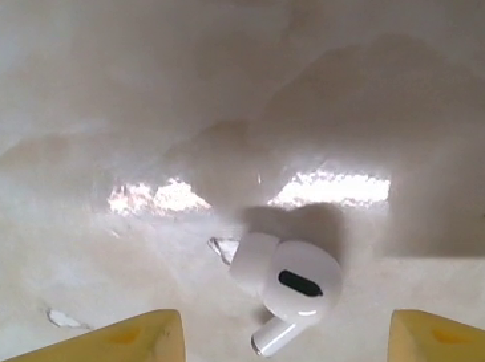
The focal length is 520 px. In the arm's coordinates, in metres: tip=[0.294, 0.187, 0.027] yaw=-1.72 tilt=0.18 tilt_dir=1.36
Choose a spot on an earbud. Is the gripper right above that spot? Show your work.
Earbud: pixel (292, 275)
Where the gripper would land: (291, 311)
Error right in the image ≈ 0.000 m
Error up in the image ≈ 0.006 m
Image right, in the arm's axes = (cos(yaw), sin(yaw)) = (cos(-1.72), sin(-1.72)) = (-0.149, -0.989)
Image up, in the arm's axes = (-sin(yaw), cos(yaw)) = (0.989, -0.149)
Move = error right × image right + error up × image up = 0.000 × (-0.149, -0.989) + 0.006 × (0.989, -0.149) = (0.006, -0.001) m
New position = tip + move = (0.294, 0.187) + (0.006, -0.001) = (0.300, 0.186) m
Length of the move = √(0.006² + (-0.001)²) = 0.006 m
Lined up (within 0.02 m)? 0.006 < 0.02, so yes
